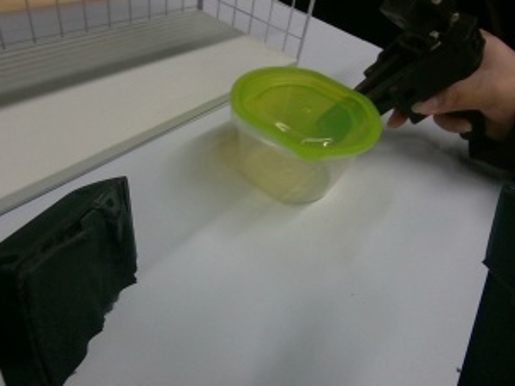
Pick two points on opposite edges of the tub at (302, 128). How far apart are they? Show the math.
Physical size ≈ 10.0 cm
Edge pixels: (243, 175), (337, 80)
Size in pixels = √((337 − 243)² + (175 − 80)²) = 134 px
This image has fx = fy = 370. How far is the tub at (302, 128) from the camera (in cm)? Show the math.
Depth = focal length × physical size ÷ size in pixels = 370 × 10.0 ÷ 134 = 27.6 cm
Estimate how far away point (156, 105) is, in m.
0.298
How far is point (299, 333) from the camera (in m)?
0.199
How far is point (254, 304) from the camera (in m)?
0.206
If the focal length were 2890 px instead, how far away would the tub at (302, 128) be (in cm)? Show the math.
Depth = focal length × physical size ÷ size in pixels = 2890 × 10.0 ÷ 134 = 215.7 cm
